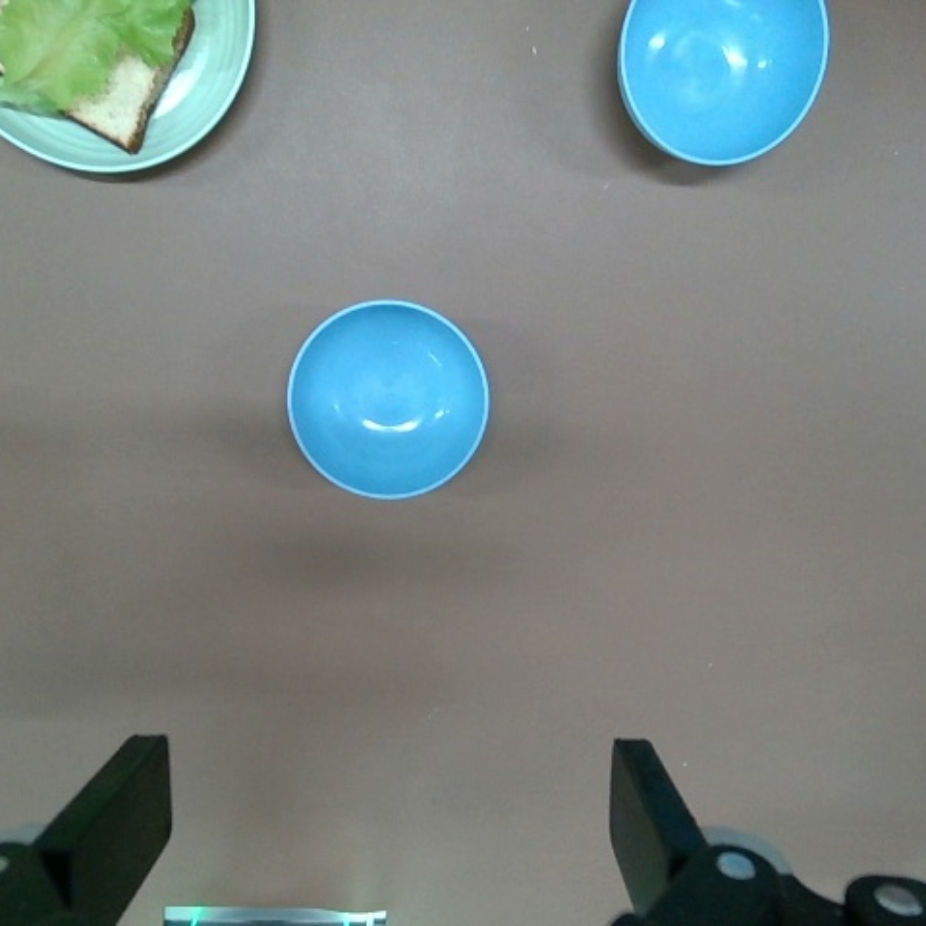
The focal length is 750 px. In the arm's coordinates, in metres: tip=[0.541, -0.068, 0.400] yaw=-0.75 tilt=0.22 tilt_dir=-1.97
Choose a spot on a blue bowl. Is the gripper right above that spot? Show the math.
Blue bowl: at (386, 396)
Spot straight below the gripper: (386, 403)
Offset right in the image ≈ 0.001 m
Offset up in the image ≈ 0.005 m
Image right, in the arm's axes = (cos(yaw), sin(yaw)) = (cos(-0.75), sin(-0.75)) = (0.732, -0.682)
Image up, in the arm's axes = (-sin(yaw), cos(yaw)) = (0.682, 0.732)
Move = offset right × image right + offset up × image up = 0.001 × (0.732, -0.682) + 0.005 × (0.682, 0.732) = (0.004, 0.003) m
Target = tip + move = (0.541, -0.068) + (0.004, 0.003) = (0.545, -0.065) m
Distance to move = √(0.004² + 0.003²) = 0.005 m
Lined up (within 0.02 m)? 0.005 < 0.02, so yes
